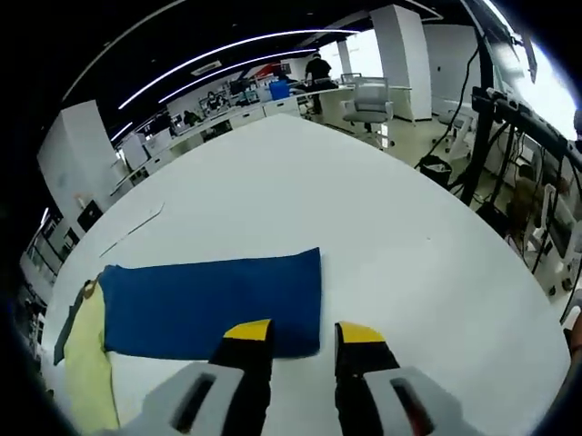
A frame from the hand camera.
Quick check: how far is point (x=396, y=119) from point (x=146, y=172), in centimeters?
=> 418.1 cm
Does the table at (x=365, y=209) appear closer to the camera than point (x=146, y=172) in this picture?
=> Yes
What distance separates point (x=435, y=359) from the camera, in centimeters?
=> 9.1 cm
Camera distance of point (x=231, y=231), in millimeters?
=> 243 mm
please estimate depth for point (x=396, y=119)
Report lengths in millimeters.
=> 2899 mm
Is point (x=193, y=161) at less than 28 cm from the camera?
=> No
